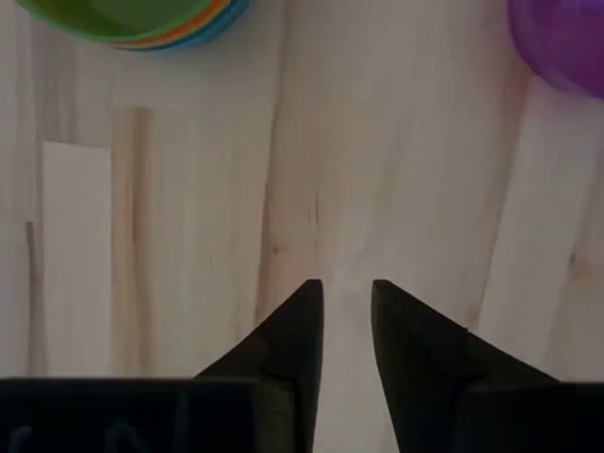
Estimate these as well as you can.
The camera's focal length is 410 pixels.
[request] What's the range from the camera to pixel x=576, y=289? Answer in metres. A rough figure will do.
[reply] About 0.25 metres.
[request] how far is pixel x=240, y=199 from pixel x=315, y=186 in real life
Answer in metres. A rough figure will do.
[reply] About 0.05 metres.
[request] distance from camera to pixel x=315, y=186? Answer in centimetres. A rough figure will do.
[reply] About 24 centimetres.
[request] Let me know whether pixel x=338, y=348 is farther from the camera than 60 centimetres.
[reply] No.
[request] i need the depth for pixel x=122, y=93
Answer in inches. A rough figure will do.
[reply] About 9 inches.
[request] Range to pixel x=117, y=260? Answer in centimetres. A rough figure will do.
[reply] About 26 centimetres.
